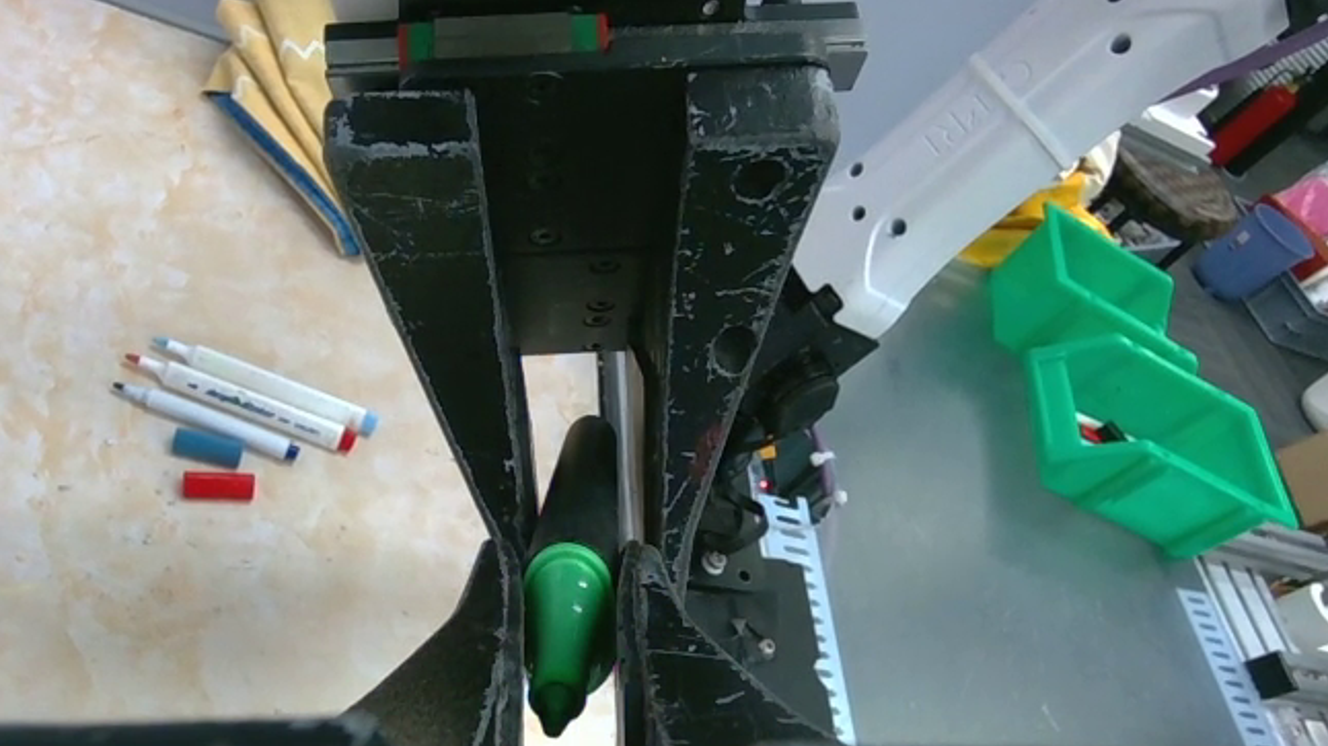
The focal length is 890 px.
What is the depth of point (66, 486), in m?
0.377
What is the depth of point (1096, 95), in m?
0.347
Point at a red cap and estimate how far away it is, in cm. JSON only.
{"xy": [202, 483], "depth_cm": 39.6}
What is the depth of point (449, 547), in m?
0.439
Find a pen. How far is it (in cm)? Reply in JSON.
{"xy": [276, 446], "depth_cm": 42.2}
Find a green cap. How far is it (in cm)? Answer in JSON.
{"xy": [566, 584], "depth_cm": 13.1}
